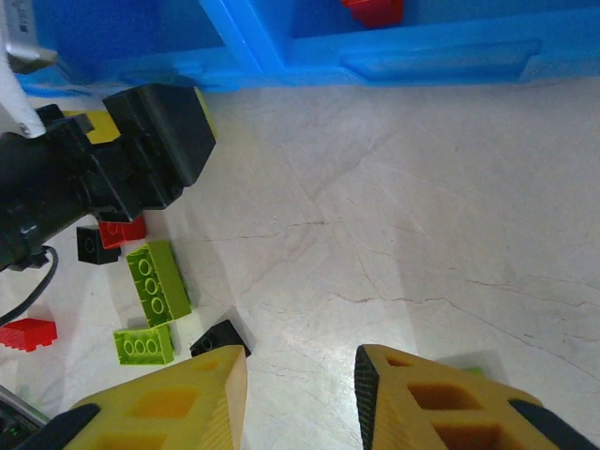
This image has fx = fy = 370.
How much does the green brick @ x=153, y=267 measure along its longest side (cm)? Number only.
6.3
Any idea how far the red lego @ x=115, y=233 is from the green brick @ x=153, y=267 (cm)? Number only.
4.8
